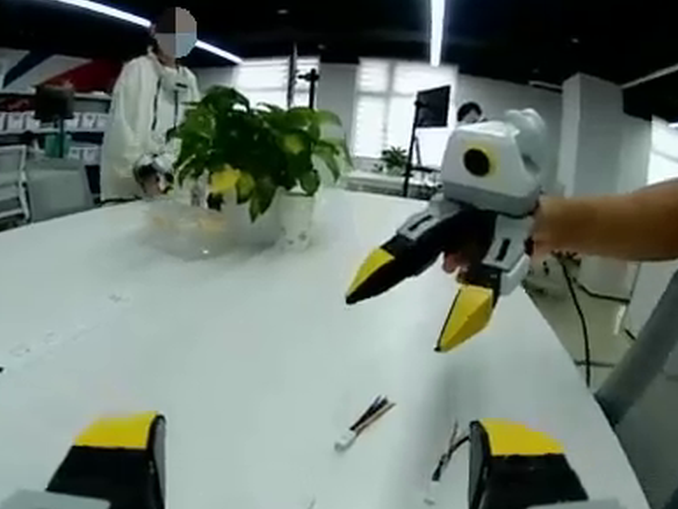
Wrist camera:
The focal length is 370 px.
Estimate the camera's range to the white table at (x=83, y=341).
0.326 m

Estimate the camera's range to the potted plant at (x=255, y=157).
0.675 m

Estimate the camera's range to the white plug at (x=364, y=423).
0.280 m

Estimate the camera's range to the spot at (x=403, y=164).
4.261 m

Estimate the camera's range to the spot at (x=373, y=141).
5.672 m

